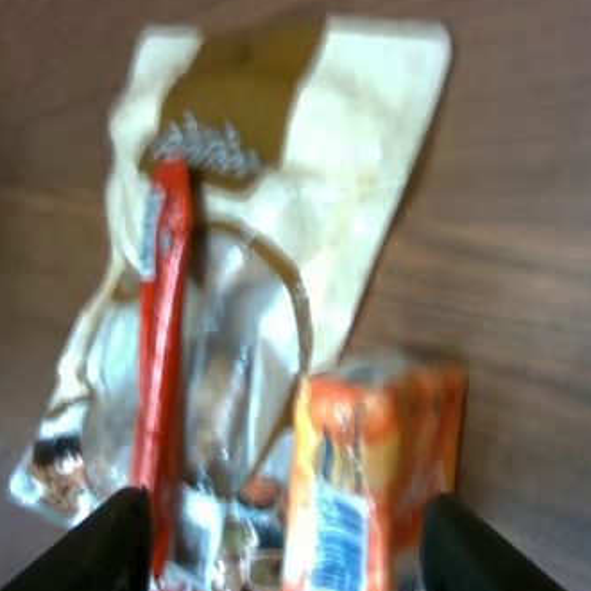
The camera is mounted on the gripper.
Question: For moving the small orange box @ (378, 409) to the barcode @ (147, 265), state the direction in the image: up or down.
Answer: up

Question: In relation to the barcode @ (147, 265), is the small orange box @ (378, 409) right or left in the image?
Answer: right

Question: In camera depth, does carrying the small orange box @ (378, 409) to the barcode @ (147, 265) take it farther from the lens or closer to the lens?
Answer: farther

